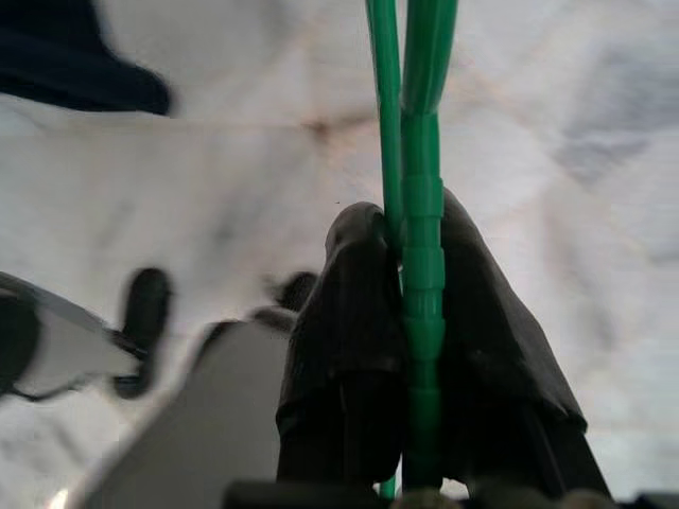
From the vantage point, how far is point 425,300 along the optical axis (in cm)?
5.9

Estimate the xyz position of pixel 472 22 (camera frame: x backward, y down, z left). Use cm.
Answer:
(-61.1, -32.7, -19.4)

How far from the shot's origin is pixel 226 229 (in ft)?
2.053

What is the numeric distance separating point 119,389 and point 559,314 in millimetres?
643

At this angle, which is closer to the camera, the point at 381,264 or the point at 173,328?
the point at 381,264

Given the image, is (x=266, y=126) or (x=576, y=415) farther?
(x=266, y=126)

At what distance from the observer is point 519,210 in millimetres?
625

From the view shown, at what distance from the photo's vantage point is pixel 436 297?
2.34 inches

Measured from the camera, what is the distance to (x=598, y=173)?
2.045 ft

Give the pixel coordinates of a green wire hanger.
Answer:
[422, 159]

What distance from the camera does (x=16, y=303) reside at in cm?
33.6

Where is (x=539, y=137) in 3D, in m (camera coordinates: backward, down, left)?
(-0.620, -0.165, -0.294)

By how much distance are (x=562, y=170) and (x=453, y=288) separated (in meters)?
0.653

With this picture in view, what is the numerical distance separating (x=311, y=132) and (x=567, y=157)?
376 mm

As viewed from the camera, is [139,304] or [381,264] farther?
[139,304]

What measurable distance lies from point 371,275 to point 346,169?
1.860 feet

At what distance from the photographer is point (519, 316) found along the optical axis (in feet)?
0.198

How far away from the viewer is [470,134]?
0.619m
